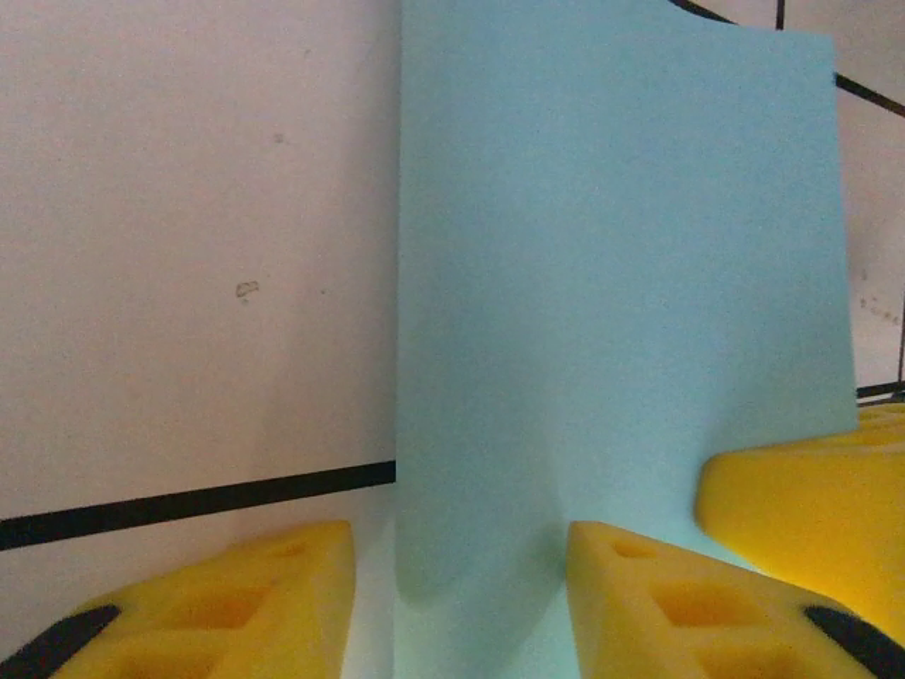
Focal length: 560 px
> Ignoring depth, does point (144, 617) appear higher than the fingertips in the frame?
No
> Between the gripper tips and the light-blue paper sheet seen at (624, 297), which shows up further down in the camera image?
The gripper tips
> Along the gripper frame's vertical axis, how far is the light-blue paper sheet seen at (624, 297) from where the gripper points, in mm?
Up: 30 millimetres
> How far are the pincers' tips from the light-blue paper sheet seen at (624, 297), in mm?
58 millimetres
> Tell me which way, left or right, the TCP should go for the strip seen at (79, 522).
Left
